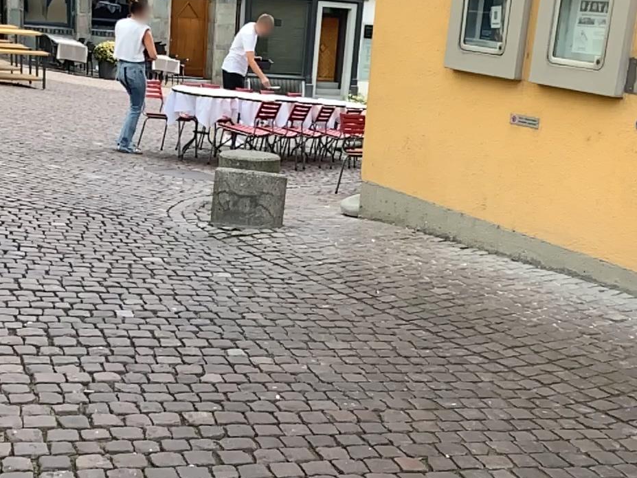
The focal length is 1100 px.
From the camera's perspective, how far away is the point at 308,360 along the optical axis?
449 cm

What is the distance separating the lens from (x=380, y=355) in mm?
4680

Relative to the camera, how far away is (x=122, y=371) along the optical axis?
409cm

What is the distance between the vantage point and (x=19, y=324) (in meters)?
4.52

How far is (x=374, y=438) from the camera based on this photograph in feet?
12.1

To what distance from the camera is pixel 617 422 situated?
4.06 m

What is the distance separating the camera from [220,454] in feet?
11.1
